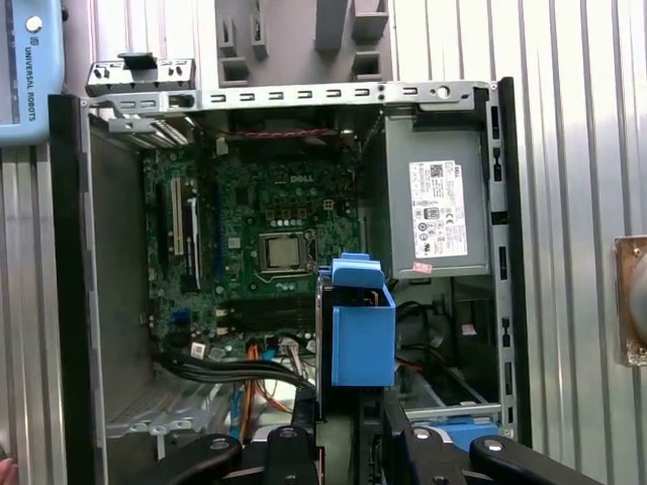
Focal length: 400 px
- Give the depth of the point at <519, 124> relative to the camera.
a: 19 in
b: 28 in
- a
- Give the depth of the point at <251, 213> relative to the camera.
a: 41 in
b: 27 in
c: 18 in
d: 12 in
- c
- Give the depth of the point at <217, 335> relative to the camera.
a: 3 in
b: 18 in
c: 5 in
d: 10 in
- b
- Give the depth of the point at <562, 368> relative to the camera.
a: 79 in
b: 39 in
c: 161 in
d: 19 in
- d
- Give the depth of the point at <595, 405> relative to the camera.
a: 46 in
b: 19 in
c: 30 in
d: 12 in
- b
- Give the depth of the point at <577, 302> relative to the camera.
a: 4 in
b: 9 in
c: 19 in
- c
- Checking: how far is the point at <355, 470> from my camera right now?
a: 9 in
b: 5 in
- b
